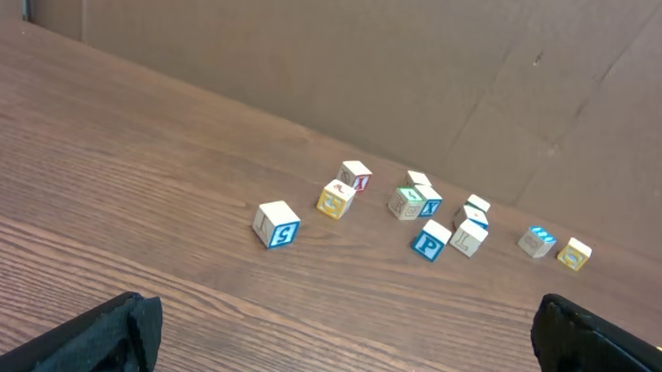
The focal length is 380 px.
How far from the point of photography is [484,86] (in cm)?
56.4

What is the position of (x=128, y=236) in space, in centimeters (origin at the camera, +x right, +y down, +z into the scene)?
(-16.7, 4.2, 30.7)

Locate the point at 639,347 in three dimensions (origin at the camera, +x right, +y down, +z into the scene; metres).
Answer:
(0.055, 0.029, 0.066)

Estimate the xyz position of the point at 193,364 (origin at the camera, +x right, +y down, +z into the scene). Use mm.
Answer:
(-89, 116, 242)

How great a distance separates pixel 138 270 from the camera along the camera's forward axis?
0.285m

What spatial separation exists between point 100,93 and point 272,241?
1.066 ft

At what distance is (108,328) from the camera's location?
0.253 ft

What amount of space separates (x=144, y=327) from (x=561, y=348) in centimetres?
9.7

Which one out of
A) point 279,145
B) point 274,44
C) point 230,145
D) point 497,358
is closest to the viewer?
point 497,358

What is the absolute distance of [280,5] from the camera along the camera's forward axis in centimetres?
55.2

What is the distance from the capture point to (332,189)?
0.422 metres

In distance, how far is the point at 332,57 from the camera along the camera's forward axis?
57.7 centimetres

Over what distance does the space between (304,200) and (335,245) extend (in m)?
0.074

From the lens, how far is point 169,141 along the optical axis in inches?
17.51

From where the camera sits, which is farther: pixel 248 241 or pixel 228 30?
pixel 228 30

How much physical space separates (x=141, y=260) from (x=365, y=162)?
36.8cm

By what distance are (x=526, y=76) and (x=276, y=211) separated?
1.424ft

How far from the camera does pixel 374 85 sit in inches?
23.18

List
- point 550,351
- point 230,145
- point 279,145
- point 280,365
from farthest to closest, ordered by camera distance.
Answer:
point 279,145 → point 230,145 → point 280,365 → point 550,351

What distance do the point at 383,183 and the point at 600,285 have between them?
33.4 centimetres

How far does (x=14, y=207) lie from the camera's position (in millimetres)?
292

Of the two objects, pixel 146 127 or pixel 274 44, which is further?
pixel 274 44

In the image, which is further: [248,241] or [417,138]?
[417,138]
